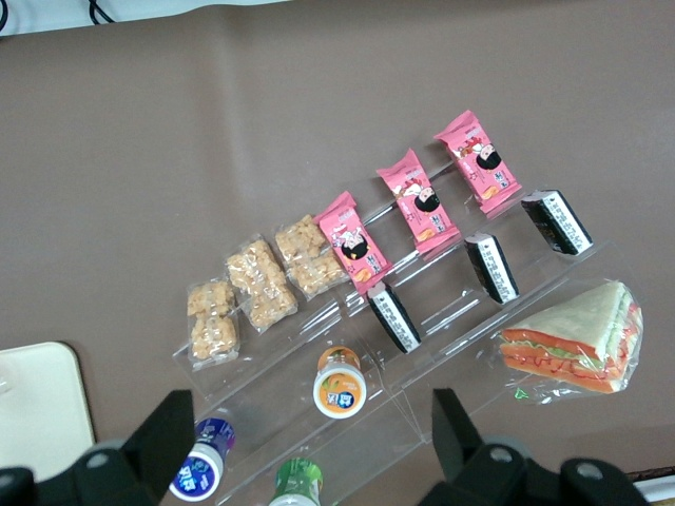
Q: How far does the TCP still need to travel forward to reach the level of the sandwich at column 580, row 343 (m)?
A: 0.186
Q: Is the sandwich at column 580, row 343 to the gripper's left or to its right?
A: right
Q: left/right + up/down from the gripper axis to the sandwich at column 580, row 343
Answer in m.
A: right 0.213; down 0.047
